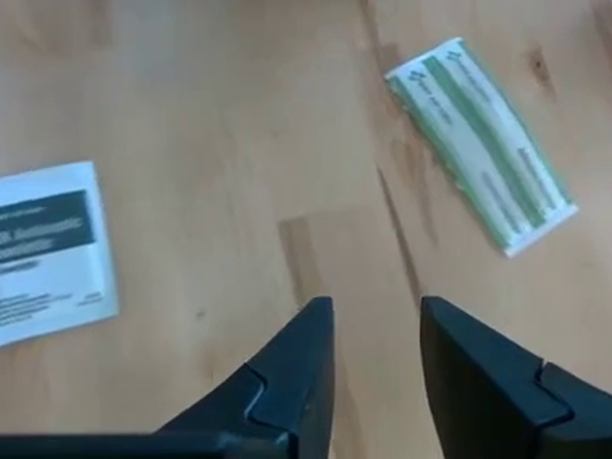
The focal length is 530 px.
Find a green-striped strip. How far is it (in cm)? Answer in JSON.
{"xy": [480, 143], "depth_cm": 21.3}
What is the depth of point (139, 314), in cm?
18.1
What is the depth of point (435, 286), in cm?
20.1
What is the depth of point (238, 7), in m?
0.210
